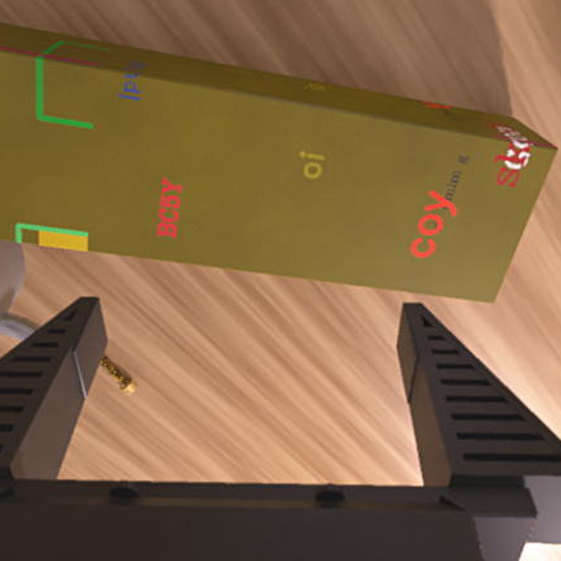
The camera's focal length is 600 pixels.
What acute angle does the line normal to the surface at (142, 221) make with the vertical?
0°
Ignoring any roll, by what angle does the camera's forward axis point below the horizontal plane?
59°
